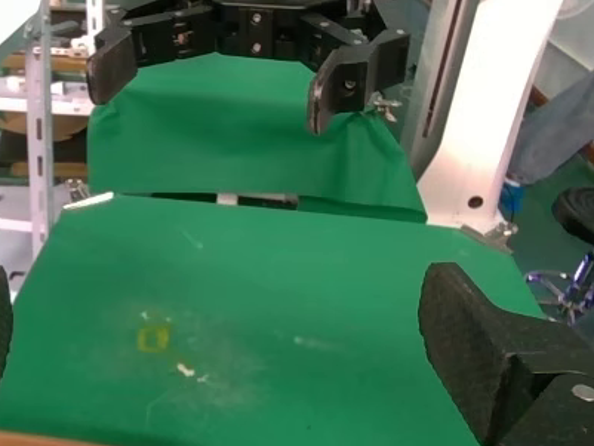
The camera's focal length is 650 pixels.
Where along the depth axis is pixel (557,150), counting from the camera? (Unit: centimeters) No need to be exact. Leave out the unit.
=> 220
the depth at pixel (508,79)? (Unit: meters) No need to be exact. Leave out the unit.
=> 1.98
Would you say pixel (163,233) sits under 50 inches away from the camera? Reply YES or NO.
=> YES.
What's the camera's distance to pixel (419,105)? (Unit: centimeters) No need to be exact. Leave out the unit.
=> 198
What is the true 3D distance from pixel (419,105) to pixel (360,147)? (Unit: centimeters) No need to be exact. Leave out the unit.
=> 66
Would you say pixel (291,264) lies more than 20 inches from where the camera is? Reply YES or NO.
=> YES.
